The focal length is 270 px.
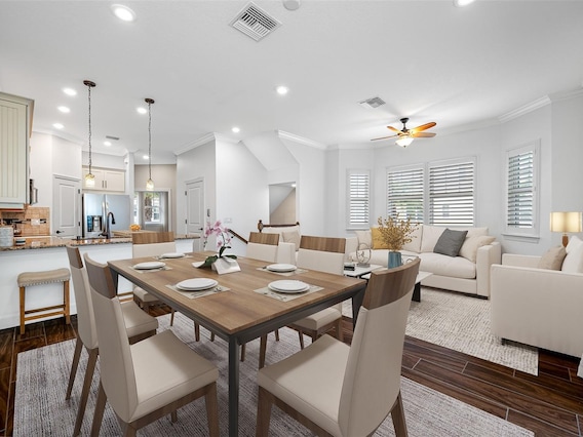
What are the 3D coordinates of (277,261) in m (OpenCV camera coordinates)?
(-0.14, 0.42, 2.65)

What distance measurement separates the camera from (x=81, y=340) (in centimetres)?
163

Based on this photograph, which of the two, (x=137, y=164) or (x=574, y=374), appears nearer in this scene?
(x=574, y=374)

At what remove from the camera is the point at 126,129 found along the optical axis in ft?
16.2

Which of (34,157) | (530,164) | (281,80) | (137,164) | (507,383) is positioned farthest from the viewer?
(137,164)

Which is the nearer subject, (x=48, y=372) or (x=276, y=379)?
(x=276, y=379)

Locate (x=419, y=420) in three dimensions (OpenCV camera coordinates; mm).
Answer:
(741, 1173, 1592)

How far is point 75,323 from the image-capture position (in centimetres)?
302

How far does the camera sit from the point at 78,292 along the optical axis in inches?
61.9

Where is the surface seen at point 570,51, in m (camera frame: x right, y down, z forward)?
(2.76, -1.66, 2.74)

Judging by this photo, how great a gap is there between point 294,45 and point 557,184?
3839 millimetres

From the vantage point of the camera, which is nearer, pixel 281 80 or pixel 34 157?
pixel 281 80

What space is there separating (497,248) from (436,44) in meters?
3.20

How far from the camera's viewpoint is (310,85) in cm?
334

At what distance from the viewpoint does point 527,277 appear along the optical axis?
7.76 feet

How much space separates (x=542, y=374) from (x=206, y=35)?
3.81 m

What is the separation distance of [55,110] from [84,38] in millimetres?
2385

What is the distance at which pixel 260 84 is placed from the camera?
3294 millimetres

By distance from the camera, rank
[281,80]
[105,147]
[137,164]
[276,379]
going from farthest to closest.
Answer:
[137,164]
[105,147]
[281,80]
[276,379]

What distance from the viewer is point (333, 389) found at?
107 centimetres

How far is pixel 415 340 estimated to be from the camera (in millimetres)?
2628

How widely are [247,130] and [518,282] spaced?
4.49 meters

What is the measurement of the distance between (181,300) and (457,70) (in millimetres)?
3577
